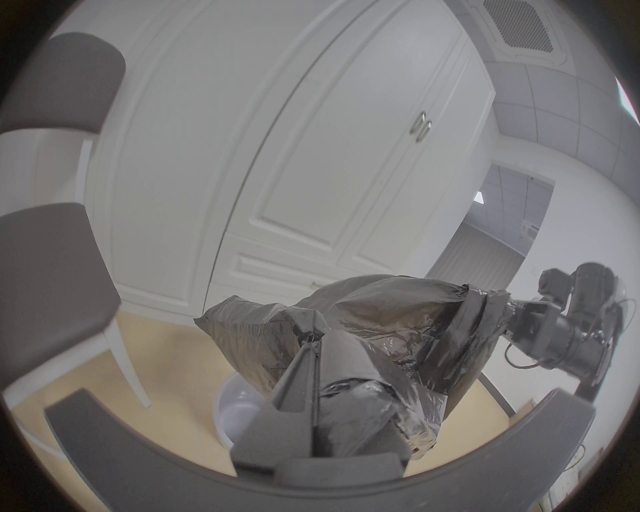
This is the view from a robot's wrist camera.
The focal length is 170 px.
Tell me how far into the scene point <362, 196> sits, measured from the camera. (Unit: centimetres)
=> 53.8 centimetres.
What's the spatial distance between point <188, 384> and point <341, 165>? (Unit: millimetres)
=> 816 millimetres.
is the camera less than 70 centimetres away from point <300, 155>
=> Yes.
